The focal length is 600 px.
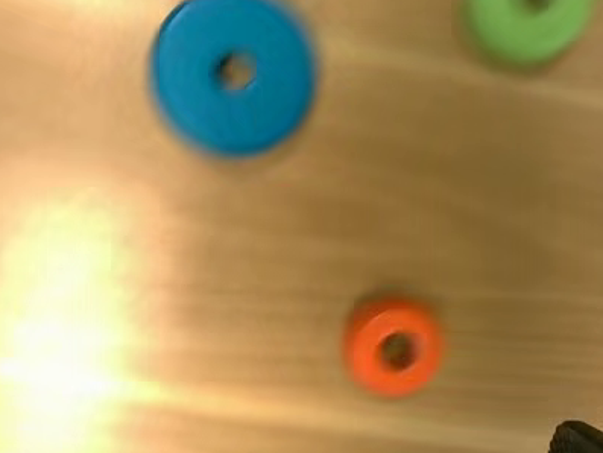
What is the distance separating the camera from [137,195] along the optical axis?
0.825 feet

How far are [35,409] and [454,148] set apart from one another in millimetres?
219

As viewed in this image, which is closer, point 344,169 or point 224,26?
point 224,26

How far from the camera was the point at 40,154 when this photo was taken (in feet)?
0.801

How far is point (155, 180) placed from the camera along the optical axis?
9.92 inches

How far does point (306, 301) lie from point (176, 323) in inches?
2.28

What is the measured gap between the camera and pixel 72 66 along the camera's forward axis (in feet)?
0.800

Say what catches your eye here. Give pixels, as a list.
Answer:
- dark blue ring (196, 102)

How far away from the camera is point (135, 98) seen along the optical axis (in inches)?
9.78

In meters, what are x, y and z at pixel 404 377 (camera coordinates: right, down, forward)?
(0.044, 0.065, 0.254)

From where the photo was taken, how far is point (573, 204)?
281 mm

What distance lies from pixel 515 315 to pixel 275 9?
173 mm

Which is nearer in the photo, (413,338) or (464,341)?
(413,338)

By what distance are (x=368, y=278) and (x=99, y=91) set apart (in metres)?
0.141

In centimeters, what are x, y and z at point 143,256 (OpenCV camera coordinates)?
(-6.8, 1.3, 25.3)

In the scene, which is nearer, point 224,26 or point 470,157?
point 224,26

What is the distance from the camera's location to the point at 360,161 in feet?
0.868

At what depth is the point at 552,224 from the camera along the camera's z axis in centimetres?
28.0
